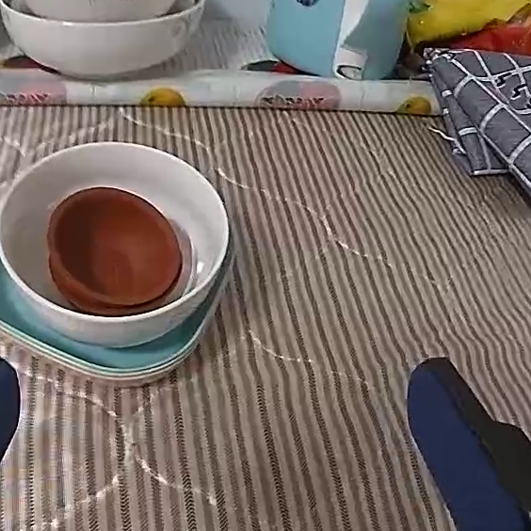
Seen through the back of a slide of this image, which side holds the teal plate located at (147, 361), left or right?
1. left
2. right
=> 2
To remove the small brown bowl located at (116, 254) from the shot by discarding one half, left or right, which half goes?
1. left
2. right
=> 1
